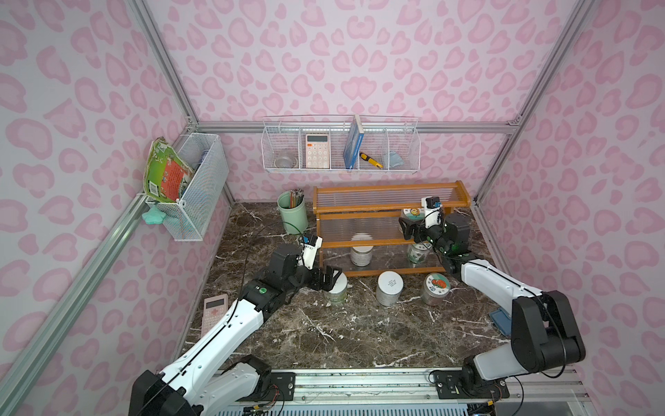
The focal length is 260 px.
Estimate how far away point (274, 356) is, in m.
0.805
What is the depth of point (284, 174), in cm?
117.8
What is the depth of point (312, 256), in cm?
69.4
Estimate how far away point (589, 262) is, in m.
0.733
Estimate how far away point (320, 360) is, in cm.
80.0
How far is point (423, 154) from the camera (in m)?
1.092
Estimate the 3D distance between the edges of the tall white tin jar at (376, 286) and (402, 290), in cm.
8.4
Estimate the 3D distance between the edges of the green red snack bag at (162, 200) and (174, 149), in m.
0.164
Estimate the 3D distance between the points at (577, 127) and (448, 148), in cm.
39.7
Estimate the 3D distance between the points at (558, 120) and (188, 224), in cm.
118.2
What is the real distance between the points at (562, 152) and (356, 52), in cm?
71.8
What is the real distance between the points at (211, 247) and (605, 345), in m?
1.347
